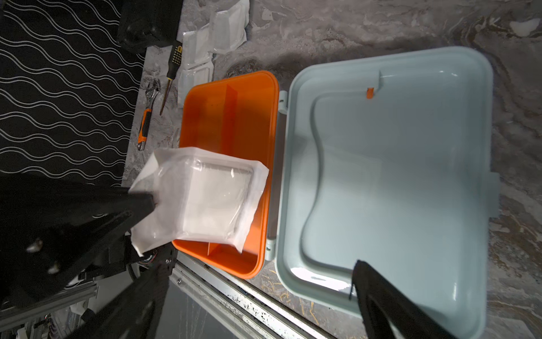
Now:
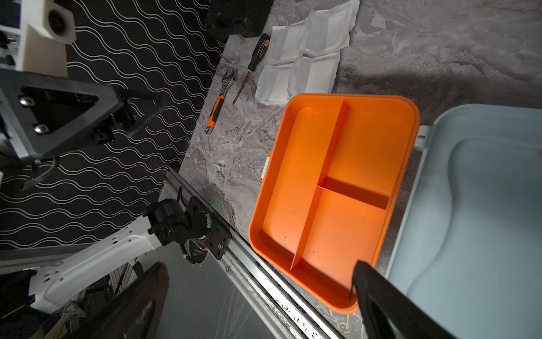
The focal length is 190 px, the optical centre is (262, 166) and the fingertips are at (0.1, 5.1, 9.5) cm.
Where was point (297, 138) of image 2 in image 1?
[200, 129]
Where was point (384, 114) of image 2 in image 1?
[257, 89]
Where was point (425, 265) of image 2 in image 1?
[306, 216]
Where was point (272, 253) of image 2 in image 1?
[194, 246]
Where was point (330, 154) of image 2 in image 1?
[225, 136]
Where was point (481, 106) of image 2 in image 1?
[318, 66]
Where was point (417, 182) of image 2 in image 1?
[287, 142]
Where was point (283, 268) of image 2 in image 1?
[204, 257]
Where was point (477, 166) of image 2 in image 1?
[330, 118]
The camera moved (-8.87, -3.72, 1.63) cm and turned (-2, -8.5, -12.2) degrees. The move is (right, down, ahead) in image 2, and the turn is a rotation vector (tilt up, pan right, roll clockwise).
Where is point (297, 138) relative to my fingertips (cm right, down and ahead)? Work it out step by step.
Match in image 1: (200, 129)
Lens distortion: small
Corrected for the turn = (200, 129) rotated by (2, 8.5, 12.2) degrees = (239, 114)
Shift in x = 239 - 297 = -58 px
Pixels from centre = 239 - 262 = -23 px
Depth = (focal length × move right - pixels from centre × move ahead) / shift = (190 × (-8.87) - (-23) × 1.63) / (-58) = (-1685.3 - (-37.49)) / (-58) = -1647.81 / (-58) = 28.4 cm
Right of the camera ≈ 5.2 cm
Down from the camera ≈ -3.9 cm
From the fingertips = (right, down, depth) - fingertips = (5.2, -3.9, 28.4) - (0.1, 5.1, 9.5) = (5.1, -9.0, 18.9) cm
Between the fingers? no
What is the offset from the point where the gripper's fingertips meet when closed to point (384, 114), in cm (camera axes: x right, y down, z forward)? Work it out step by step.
Match in image 1: (257, 89)
Lens distortion: small
Corrected for the turn = (257, 89) rotated by (2, 8.5, 12.2) degrees = (303, 84)
Shift in x = 303 - 384 = -81 px
Pixels from centre = 303 - 262 = 41 px
Depth = (focal length × move right - pixels from centre × move ahead) / shift = (190 × (-8.87) - 41 × 1.63) / (-81) = (-1685.3 - 66.83) / (-81) = -1752.13 / (-81) = 21.6 cm
Right of the camera ≈ 13.9 cm
Down from the camera ≈ -5.5 cm
From the fingertips = (right, down, depth) - fingertips = (13.9, -5.5, 21.6) - (0.1, 5.1, 9.5) = (13.8, -10.6, 12.1) cm
Between the fingers? no
